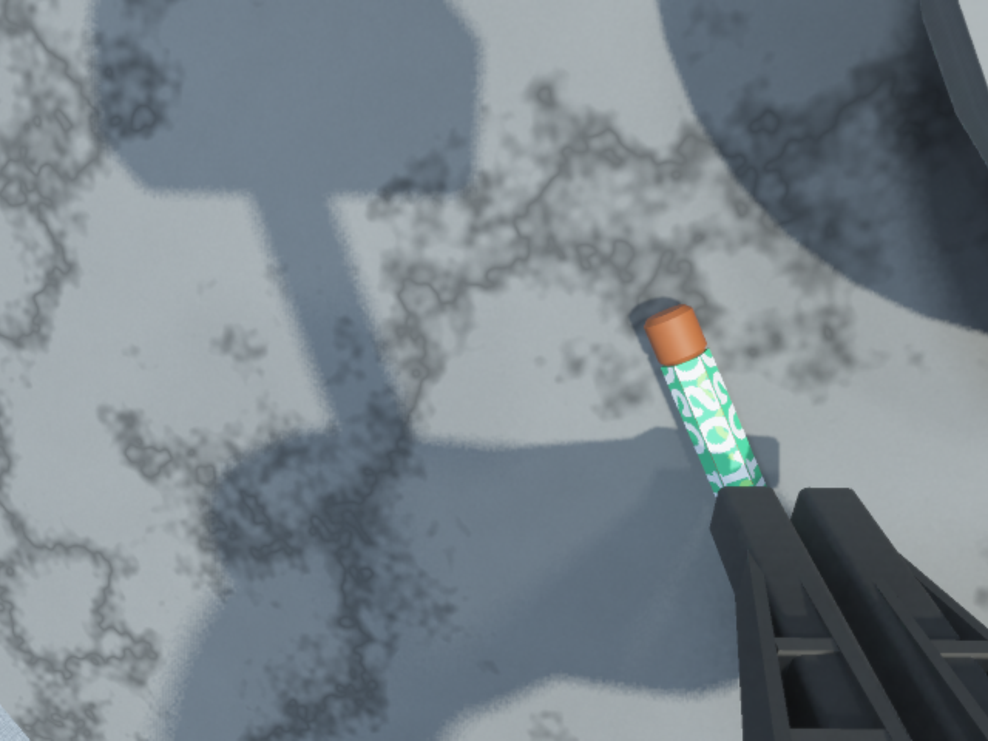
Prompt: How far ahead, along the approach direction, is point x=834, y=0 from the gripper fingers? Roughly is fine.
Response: About 4 centimetres

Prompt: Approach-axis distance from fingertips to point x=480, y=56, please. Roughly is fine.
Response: About 5 centimetres

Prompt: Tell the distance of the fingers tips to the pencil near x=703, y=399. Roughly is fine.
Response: About 2 centimetres

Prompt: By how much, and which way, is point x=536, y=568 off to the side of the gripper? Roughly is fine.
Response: Left 4 centimetres

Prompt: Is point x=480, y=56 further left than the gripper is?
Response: Yes

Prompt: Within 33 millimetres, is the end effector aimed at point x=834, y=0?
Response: No

